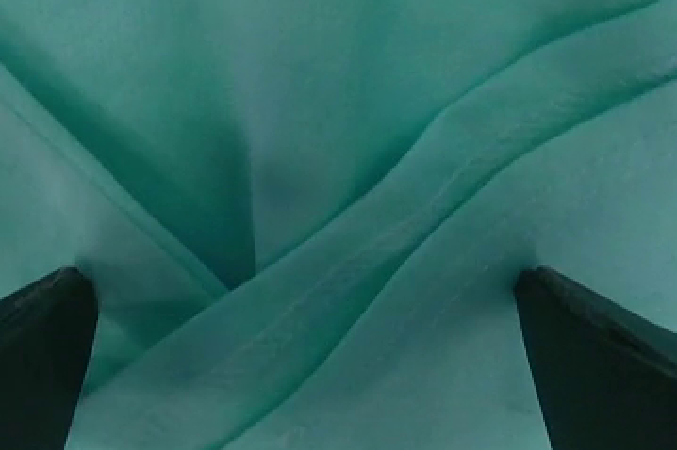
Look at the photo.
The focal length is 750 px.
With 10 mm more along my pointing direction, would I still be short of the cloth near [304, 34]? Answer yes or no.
yes
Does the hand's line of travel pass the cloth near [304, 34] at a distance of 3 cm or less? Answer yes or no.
no
